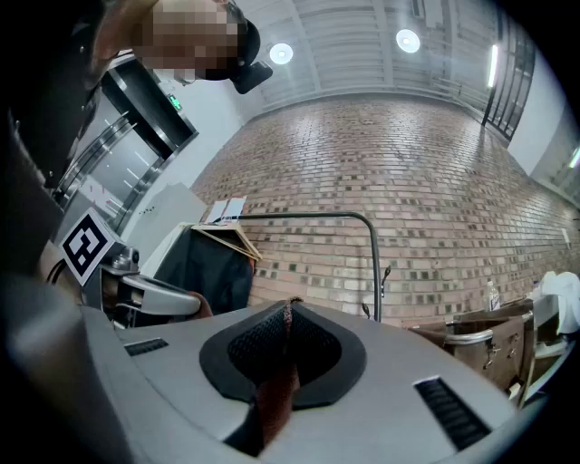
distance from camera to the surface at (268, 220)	101.8 centimeters
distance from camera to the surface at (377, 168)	94.5 centimeters
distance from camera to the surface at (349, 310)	58.5 centimeters
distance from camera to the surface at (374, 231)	52.3 centimeters
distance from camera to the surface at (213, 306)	59.3 centimeters
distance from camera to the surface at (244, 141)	216.9 centimeters
